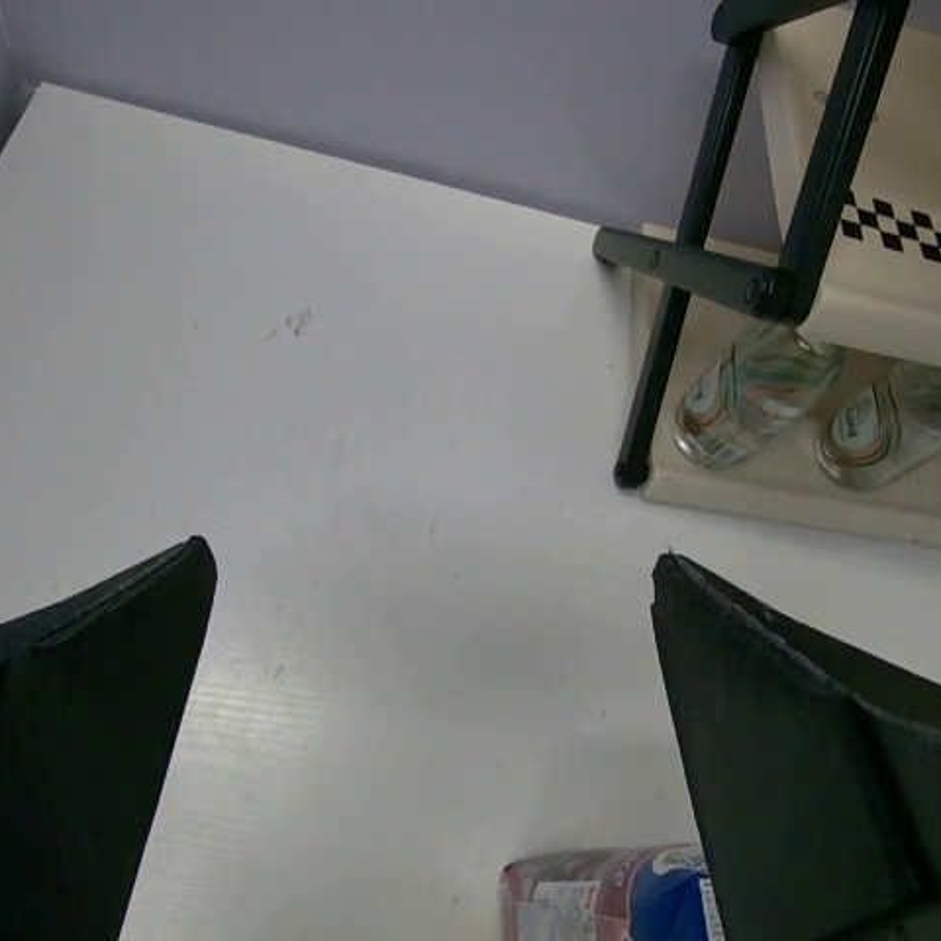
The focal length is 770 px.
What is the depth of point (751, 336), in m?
0.478
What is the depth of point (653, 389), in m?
0.532
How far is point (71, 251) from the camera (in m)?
0.554
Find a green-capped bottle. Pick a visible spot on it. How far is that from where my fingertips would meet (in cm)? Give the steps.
Where the fingertips would meet: at (431, 566), depth ≈ 14.9 cm
Green-capped bottle: at (771, 377), depth ≈ 46.8 cm
Forward = object depth - fingertip depth = 46.8 - 14.9 = 31.9 cm
Right of the fingertips ≈ 19.5 cm
Down from the fingertips ≈ -7.8 cm
Straight-line distance = √(forward² + right² + down²) = √(31.9² + 19.5² + (-7.8)²) = 38.2 cm
